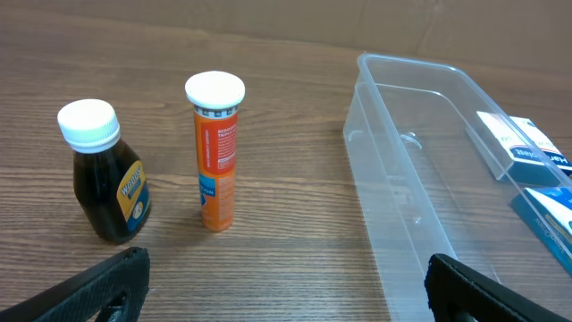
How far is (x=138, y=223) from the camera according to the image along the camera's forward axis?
0.235m

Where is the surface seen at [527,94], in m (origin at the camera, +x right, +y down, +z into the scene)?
(0.472, -0.134, 0.565)

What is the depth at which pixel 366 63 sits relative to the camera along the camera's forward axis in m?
0.325

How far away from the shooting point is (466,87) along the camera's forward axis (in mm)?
320

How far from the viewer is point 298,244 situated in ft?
0.839

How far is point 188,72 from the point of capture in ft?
1.415

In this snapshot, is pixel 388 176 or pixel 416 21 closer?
pixel 388 176

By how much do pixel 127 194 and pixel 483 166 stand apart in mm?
329

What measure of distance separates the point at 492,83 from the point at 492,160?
39.1 cm

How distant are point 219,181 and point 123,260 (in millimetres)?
122

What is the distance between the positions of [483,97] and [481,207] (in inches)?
4.61

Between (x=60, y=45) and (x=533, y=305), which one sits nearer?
(x=533, y=305)

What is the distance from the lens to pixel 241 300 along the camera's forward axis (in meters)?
0.215

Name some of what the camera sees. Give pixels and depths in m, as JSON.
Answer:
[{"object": "orange tube", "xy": [216, 153], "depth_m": 0.183}, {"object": "dark syrup bottle", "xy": [105, 170], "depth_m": 0.185}]

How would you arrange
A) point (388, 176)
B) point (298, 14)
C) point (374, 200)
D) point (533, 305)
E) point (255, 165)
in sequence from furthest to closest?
1. point (298, 14)
2. point (255, 165)
3. point (374, 200)
4. point (388, 176)
5. point (533, 305)

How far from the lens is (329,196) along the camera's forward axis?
301 millimetres

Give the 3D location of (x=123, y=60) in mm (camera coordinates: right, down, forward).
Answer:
(-244, -152, 428)

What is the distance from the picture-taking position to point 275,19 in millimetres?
552
